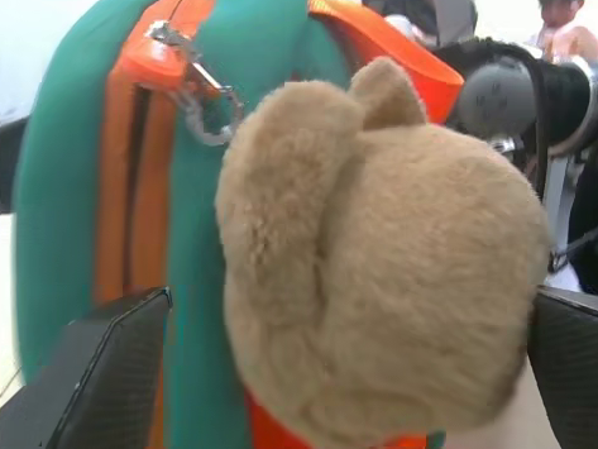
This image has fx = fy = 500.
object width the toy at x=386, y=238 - 6.2 cm
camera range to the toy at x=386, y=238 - 8.8 cm
